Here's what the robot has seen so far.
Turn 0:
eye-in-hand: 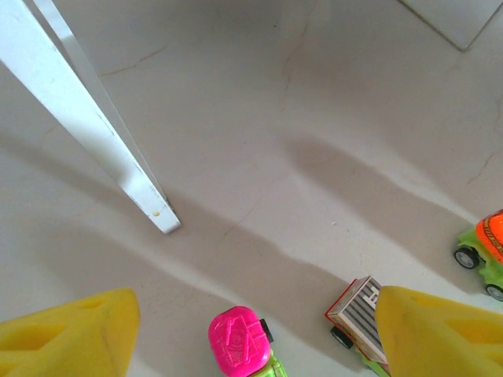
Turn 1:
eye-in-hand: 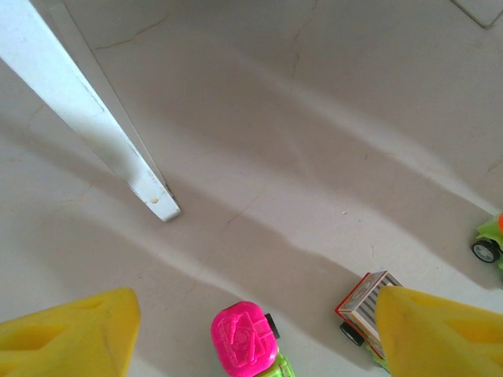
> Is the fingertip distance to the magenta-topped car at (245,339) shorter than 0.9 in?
no
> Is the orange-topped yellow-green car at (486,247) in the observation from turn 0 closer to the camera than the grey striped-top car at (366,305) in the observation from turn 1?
no
